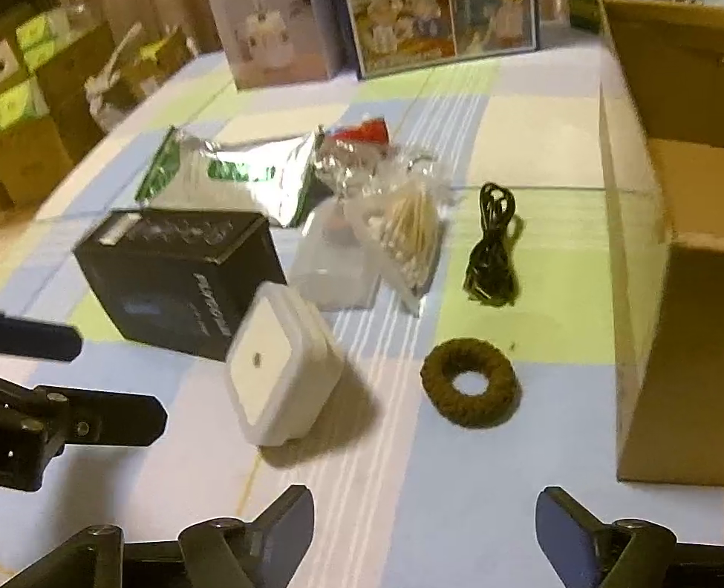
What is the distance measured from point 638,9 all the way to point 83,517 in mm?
503

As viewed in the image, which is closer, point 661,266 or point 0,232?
point 661,266

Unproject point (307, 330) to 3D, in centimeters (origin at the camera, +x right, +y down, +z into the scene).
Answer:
(-2.4, 1.6, 24.6)

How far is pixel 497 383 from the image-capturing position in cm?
25.5

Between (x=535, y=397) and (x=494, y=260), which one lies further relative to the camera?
(x=494, y=260)

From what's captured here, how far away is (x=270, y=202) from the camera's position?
0.426m

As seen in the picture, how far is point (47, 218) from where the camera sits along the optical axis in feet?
1.832

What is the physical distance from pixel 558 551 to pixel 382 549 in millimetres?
134

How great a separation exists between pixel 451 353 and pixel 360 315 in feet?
0.241

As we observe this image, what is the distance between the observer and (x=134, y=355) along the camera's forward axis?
0.349m

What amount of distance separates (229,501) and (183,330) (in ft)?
0.364

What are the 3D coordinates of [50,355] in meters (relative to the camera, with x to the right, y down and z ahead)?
(-0.157, 0.026, 0.246)

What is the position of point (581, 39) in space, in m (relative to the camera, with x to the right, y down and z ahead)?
(0.272, -0.339, 0.629)

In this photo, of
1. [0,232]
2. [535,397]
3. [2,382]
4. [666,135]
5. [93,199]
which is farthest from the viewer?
[0,232]

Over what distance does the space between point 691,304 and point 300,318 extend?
16.6 cm

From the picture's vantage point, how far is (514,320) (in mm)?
302

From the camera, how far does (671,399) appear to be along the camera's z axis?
6.78 inches

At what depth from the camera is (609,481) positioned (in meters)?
0.217

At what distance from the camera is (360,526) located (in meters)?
0.229

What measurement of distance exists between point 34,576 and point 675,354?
0.179m

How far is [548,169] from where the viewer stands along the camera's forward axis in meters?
0.413

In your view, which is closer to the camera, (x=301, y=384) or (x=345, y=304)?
(x=301, y=384)

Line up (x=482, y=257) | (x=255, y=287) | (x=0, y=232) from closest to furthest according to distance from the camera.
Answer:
(x=255, y=287), (x=482, y=257), (x=0, y=232)
